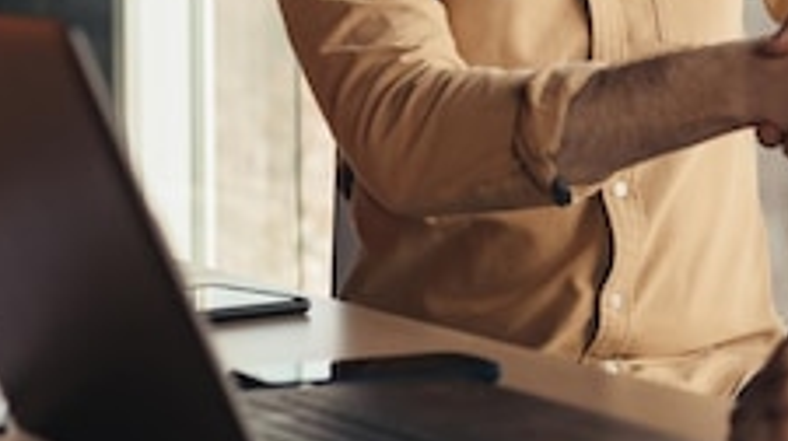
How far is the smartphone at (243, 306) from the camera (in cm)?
210.2
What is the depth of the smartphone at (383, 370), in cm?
171.5
